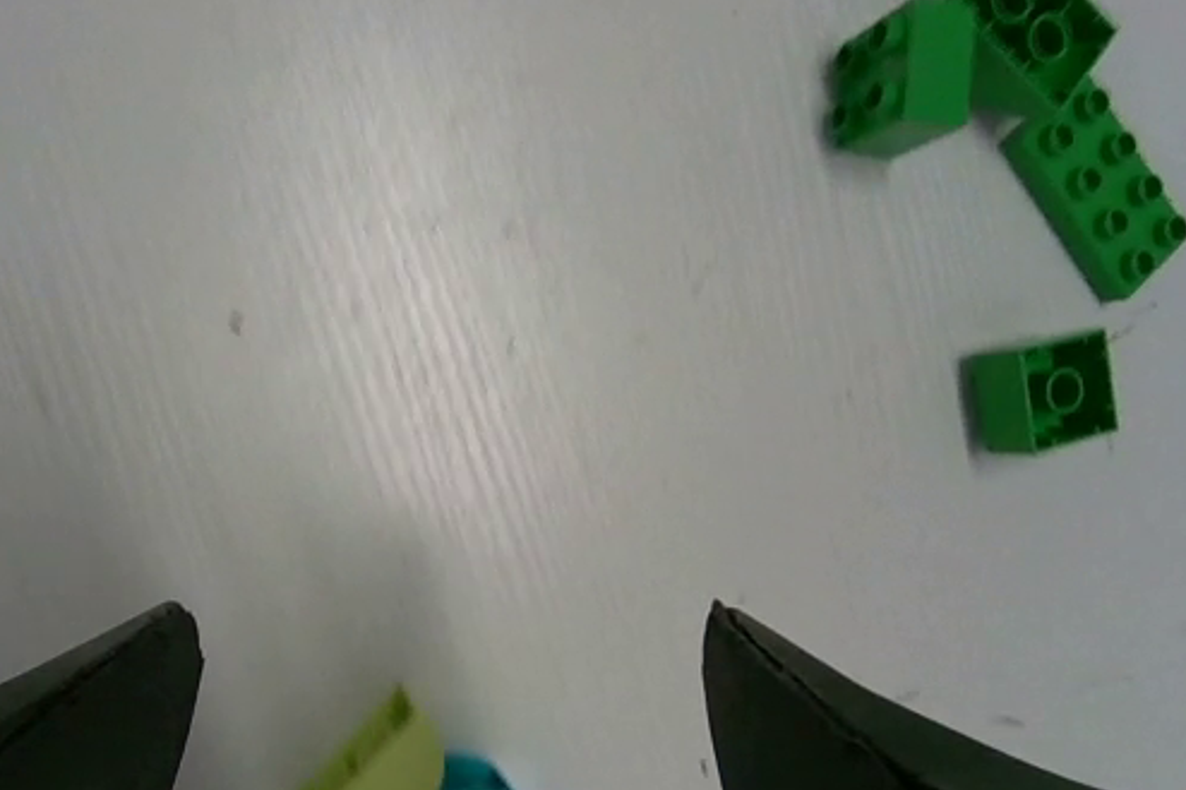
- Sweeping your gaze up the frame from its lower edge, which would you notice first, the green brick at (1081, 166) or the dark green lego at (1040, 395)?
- The dark green lego.
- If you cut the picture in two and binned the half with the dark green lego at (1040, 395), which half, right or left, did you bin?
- Right.
